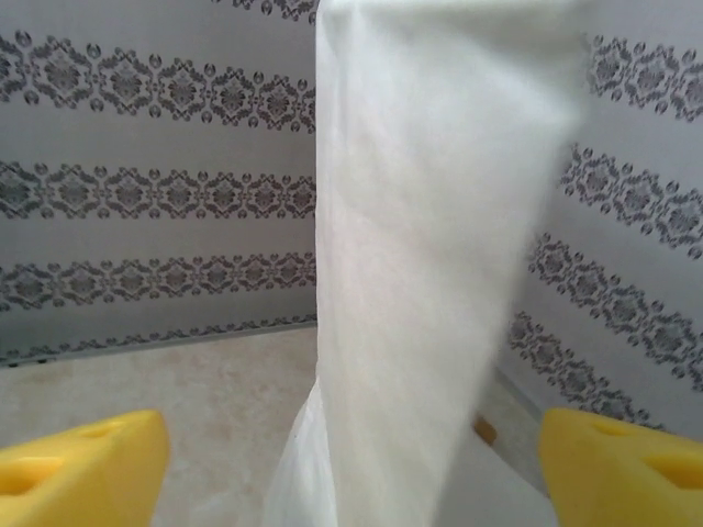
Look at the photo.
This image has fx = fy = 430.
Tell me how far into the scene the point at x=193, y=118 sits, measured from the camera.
534 millimetres.
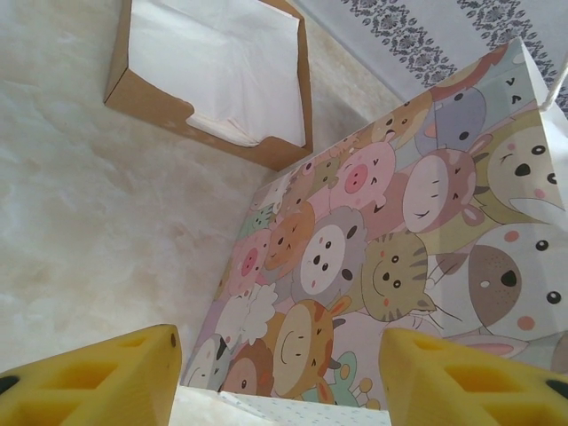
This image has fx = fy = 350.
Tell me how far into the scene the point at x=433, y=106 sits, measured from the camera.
227 millimetres.
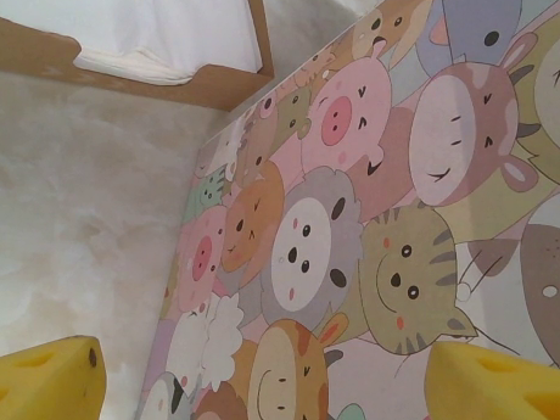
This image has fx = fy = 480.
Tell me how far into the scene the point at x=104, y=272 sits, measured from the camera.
291 millimetres.
